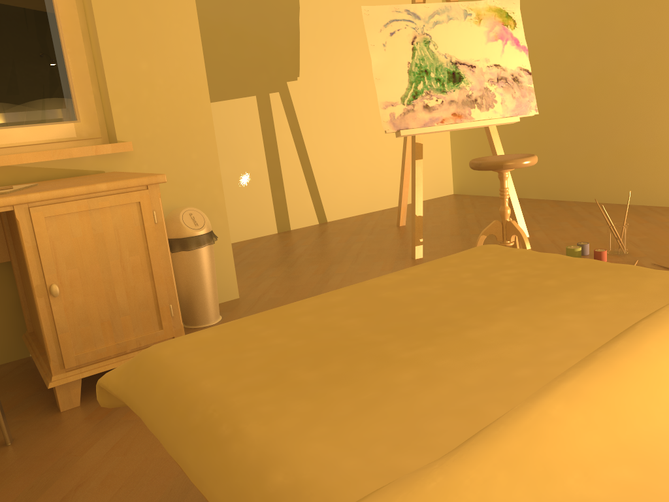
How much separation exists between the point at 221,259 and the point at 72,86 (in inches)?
40.3

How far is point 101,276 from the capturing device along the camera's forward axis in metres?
1.92

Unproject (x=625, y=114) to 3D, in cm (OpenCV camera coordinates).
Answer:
(209, -98, 416)

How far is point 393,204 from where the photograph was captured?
5.31 metres

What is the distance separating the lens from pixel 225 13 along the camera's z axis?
4.19 m

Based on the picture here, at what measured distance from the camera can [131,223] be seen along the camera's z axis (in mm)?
1957

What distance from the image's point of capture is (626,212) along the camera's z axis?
3011 mm

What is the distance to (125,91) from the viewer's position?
2544 mm

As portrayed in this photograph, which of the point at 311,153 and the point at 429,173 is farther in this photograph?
the point at 429,173

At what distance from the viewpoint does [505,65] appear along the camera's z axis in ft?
11.5

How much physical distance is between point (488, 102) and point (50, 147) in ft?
7.86

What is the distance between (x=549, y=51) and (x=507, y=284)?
382cm

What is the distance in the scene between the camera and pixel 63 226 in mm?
1838

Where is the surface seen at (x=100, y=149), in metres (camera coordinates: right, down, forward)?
(-1.00, -0.43, 2.47)

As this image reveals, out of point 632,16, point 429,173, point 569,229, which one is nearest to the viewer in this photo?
point 569,229

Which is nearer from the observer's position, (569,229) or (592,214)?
(569,229)

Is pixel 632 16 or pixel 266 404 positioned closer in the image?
pixel 266 404

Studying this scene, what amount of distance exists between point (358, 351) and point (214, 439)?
0.31 meters

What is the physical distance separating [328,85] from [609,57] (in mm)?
2116

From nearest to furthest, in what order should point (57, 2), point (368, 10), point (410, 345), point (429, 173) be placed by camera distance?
point (410, 345) < point (57, 2) < point (368, 10) < point (429, 173)

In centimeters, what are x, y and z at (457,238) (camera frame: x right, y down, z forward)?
(81, -8, 379)

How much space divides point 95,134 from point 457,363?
7.24 feet

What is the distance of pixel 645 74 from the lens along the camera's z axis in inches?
157
